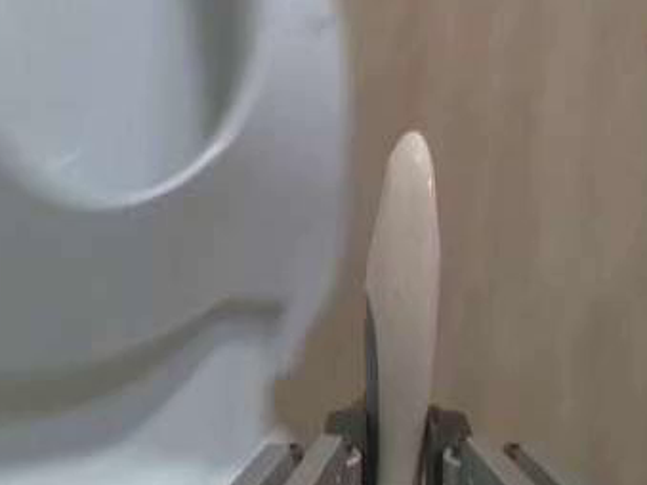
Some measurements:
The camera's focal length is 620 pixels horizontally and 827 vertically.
Q1. how far away is the surface at (21, 203) from the camera in this shot
In centimetres, please. Use a full sentence.
A1. The distance between the lens and the surface at (21, 203) is 28.2 centimetres.

Q2. What depth does the camera see the surface at (239, 214) at? In centimetres, please. Use a full sentence.
A2. The camera sees the surface at (239, 214) at a depth of 36.8 centimetres.

Q3. How much distance separates the camera from the surface at (495, 342)? In centimetres, please. Use a full sentence.
A3. From the viewpoint of this photo, the surface at (495, 342) is 65.0 centimetres away.

Q4. Which object lies further away from the lens, the surface at (380, 136) or the surface at (31, 296)? Use a full sentence.
A4. Of the pair the surface at (380, 136) and the surface at (31, 296), the one farther out is the surface at (380, 136).

Q5. Camera distance of the surface at (100, 130)? In centimetres, please. Use a full sentence.
A5. The image puts the surface at (100, 130) at a depth of 37.4 centimetres.

Q6. Estimate how far the surface at (380, 136) lies from the surface at (495, 342) in the physical scene. In centimetres, please. Use a full sentence.
A6. From the surface at (495, 342) to the surface at (380, 136) it is 23.8 centimetres.

Q7. dist the surface at (31, 296) to the surface at (100, 130)? In centimetres, please. Use a full sentence.
A7. Measured point to point, the surface at (31, 296) and the surface at (100, 130) are 9.8 centimetres apart.

